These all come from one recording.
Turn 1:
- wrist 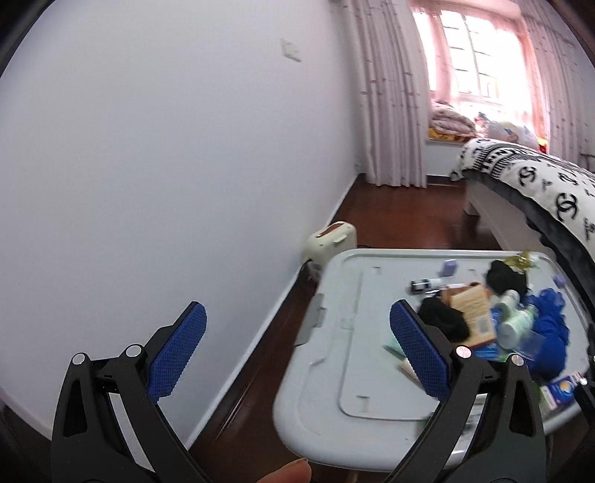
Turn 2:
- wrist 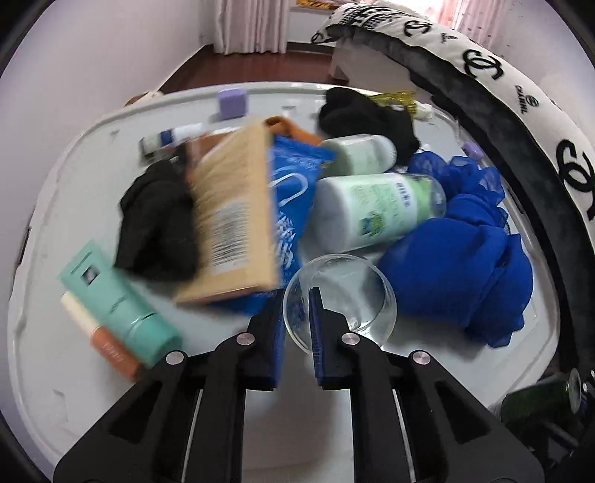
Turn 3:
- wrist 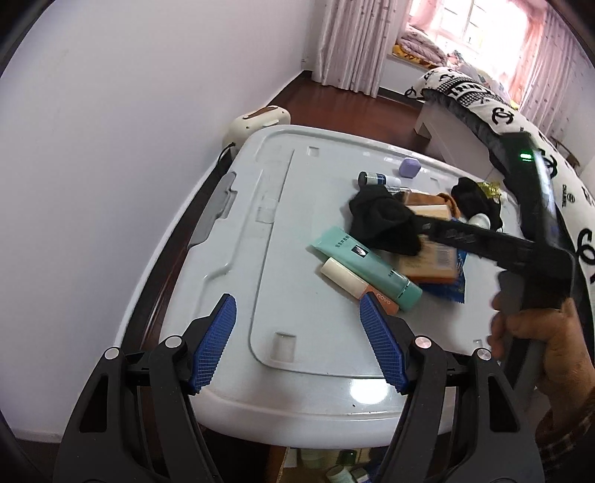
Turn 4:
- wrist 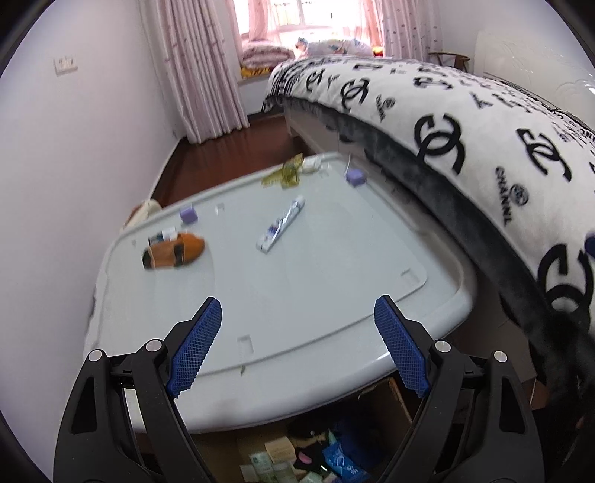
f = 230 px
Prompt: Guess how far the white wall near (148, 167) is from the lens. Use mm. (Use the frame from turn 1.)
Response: 346

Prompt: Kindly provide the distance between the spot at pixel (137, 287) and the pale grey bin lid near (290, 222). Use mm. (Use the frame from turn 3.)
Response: 452

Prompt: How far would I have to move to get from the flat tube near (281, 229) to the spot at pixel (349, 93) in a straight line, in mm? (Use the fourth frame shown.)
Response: 386

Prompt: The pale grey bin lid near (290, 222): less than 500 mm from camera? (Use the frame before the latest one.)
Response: yes

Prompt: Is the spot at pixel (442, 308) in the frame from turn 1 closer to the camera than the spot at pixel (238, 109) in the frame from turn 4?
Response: yes

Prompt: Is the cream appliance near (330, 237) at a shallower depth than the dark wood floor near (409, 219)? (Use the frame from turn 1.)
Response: yes

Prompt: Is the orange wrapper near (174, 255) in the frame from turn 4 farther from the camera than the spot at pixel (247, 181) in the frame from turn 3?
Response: yes

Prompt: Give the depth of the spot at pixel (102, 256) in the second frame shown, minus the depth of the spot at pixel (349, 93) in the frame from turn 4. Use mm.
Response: -348

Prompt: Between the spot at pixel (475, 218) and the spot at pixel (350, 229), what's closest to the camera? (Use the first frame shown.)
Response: spot at pixel (350, 229)

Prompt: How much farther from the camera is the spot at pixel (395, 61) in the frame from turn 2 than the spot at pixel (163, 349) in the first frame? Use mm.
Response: 413

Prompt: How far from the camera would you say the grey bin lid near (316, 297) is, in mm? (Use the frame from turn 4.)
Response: 293

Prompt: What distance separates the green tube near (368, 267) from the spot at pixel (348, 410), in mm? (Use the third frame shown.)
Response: 138

